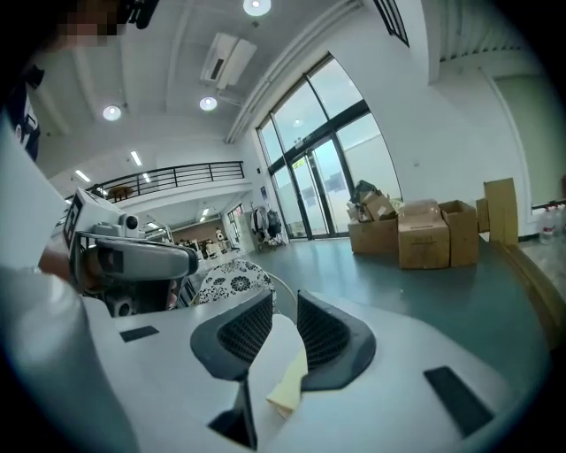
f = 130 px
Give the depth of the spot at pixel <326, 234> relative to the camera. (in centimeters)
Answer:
Approx. 352.0 centimeters
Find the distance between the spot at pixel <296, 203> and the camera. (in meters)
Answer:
Approx. 4.007 meters
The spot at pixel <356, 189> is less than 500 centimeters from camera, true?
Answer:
Yes
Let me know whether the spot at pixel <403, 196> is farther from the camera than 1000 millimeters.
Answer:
Yes
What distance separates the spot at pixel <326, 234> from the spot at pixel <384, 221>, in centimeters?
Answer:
Approx. 189.9 centimeters
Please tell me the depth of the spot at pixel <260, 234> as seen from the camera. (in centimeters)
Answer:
Approx. 449.0 centimeters
